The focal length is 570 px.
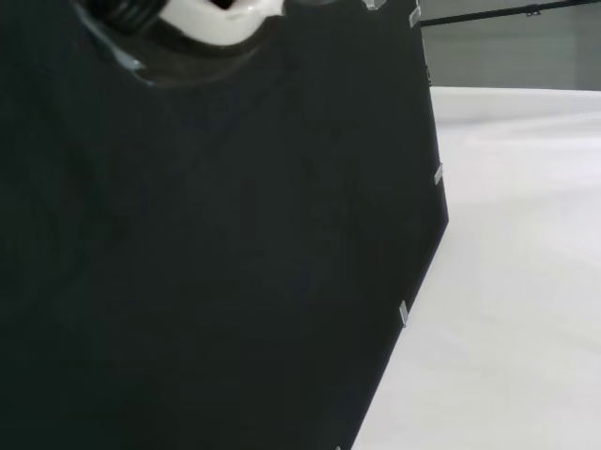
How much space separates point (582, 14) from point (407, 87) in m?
1.946

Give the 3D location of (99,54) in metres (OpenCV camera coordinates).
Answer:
(-0.133, -0.112, 0.377)

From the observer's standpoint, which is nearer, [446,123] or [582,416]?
[582,416]

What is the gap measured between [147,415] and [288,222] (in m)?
0.239

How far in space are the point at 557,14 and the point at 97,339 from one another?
257.3 cm

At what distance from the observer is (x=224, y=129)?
494 mm

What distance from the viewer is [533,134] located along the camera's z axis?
1231 mm

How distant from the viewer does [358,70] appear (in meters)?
0.713

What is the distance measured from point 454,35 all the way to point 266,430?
238.1 centimetres

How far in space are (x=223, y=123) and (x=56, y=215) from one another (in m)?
0.179

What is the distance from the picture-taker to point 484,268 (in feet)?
3.195

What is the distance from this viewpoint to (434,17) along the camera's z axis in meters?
2.658

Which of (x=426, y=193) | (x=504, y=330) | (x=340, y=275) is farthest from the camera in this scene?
(x=426, y=193)

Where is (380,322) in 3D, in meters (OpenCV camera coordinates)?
(0.114, 0.142, 0.842)

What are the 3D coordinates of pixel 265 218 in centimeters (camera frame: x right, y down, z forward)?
(-3.7, -0.7, 55.9)

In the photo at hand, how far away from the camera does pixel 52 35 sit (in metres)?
0.346

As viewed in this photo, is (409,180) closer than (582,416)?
No

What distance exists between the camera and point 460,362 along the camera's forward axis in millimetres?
840

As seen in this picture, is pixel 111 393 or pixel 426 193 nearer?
pixel 111 393

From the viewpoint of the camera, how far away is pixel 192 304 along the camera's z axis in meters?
0.475

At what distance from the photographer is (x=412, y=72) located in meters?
0.876

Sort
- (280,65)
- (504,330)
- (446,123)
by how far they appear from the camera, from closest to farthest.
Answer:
1. (280,65)
2. (504,330)
3. (446,123)

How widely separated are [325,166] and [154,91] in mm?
273
